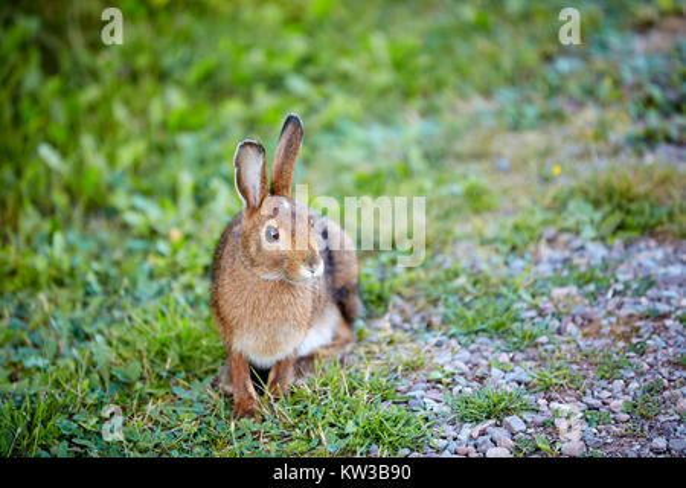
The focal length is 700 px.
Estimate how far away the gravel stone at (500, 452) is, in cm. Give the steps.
Edge pixels: (485, 454), (512, 454)
Actual size ≈ 12.5 cm
Size in the image = 512 − 485 = 27 px
Distance from the camera = focal length × actual size / size in the image = 700 × 12.5 / 27 = 324.1 cm
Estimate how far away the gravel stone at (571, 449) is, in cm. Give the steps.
Edge pixels: (560, 448), (586, 448)
Actual size ≈ 11.4 cm
Size in the image = 586 − 560 = 26 px
Distance from the camera = focal length × actual size / size in the image = 700 × 11.4 / 26 = 306.9 cm
